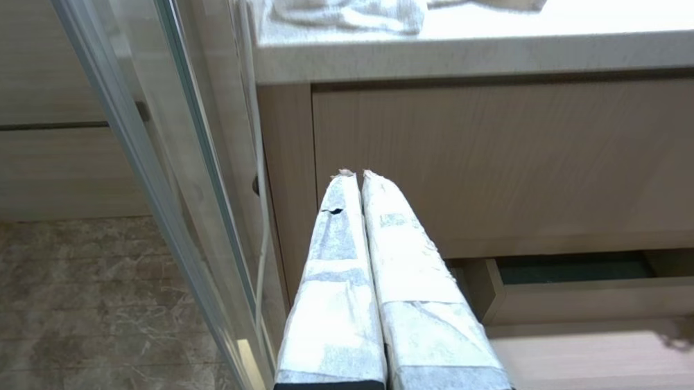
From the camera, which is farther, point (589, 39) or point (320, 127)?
point (320, 127)

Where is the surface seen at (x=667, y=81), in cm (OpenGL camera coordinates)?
(34.3, 12.2, -50.6)

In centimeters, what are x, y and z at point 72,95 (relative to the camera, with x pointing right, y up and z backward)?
(-63.2, 23.0, -100.1)

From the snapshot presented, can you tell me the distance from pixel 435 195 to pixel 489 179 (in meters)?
0.070

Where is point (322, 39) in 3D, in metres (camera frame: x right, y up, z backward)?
(-0.023, 0.139, -0.405)

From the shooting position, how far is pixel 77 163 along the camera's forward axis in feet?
3.769

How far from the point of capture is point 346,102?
1.598 feet

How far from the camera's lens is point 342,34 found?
41.0 centimetres

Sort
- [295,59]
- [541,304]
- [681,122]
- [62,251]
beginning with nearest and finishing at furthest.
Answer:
[295,59] < [681,122] < [541,304] < [62,251]

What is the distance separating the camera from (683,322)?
0.866 m

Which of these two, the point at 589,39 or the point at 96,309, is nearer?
the point at 589,39

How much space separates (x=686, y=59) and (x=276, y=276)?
0.524 m

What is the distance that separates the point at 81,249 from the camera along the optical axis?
1227mm

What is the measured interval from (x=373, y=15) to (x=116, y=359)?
3.236 feet

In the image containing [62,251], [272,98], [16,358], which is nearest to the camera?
[272,98]

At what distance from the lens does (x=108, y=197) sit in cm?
124.6

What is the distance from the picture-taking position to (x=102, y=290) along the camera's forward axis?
1137 millimetres

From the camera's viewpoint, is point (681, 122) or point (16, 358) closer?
point (681, 122)

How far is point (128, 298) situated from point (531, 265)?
0.968m

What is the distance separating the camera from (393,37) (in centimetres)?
41.1

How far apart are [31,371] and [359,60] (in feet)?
3.541

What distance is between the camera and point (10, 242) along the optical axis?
4.073 feet

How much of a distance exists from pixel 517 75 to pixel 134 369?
99.4 cm
